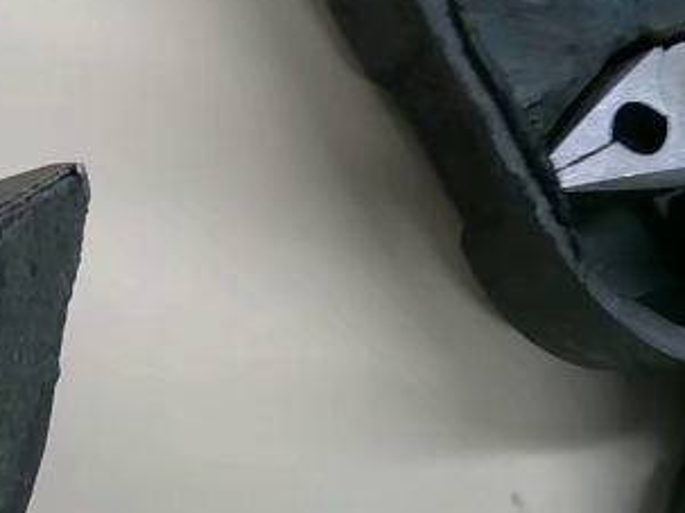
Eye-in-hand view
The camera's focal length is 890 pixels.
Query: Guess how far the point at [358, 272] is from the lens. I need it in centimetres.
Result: 14.0
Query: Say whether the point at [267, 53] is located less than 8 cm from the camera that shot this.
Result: no
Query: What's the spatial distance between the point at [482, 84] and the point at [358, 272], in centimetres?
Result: 3.5
